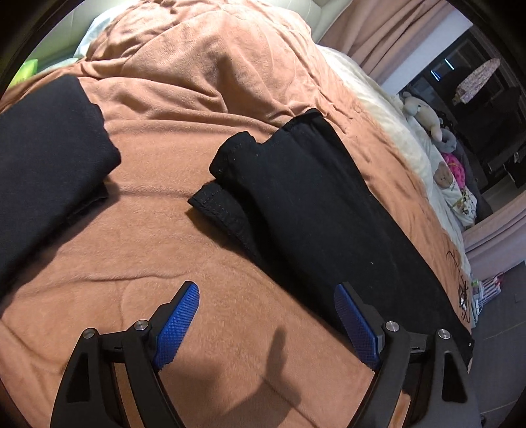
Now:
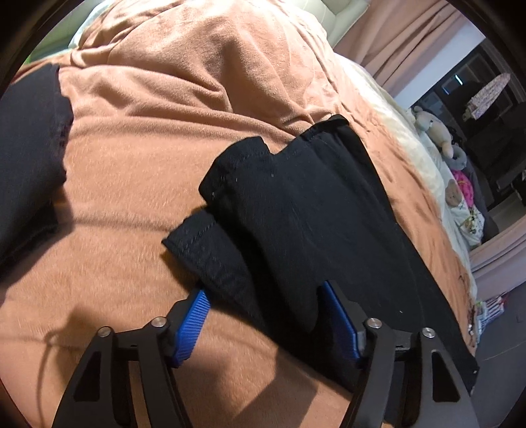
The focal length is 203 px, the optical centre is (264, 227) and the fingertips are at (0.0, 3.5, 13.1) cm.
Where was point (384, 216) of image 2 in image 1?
[353, 187]
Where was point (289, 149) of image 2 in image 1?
[273, 139]
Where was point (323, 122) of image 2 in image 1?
[301, 115]
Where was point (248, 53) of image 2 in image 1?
[238, 65]
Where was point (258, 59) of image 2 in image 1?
[246, 69]
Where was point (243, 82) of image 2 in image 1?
[235, 88]
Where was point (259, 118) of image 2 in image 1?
[249, 116]
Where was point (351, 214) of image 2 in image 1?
[322, 186]
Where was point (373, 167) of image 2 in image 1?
[345, 150]
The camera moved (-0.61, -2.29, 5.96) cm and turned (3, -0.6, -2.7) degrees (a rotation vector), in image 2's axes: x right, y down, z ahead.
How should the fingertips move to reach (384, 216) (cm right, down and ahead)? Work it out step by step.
Same point in image 1: (353, 187)
Lens distortion: too large to triangulate
Depth by eye: about 19.7 cm
Right of the camera: about 13.4 cm
Down from the camera: about -1.2 cm
From the fingertips = (right, down, depth) - fingertips = (13.4, -1.2, 19.7) - (0.0, 3.5, 13.1) = (13.4, -4.7, 6.6) cm
Between the fingers? no
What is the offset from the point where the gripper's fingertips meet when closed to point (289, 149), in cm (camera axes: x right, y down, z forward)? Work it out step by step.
Same point in image 1: (273, 139)
Lens distortion: too large to triangulate
Depth by eye: about 19.1 cm
Right of the camera: about 2.5 cm
Down from the camera: about -7.7 cm
From the fingertips = (right, down, depth) - fingertips = (2.5, -7.7, 19.1) - (0.0, 3.5, 13.1) = (2.5, -11.2, 6.0) cm
Between the fingers? no
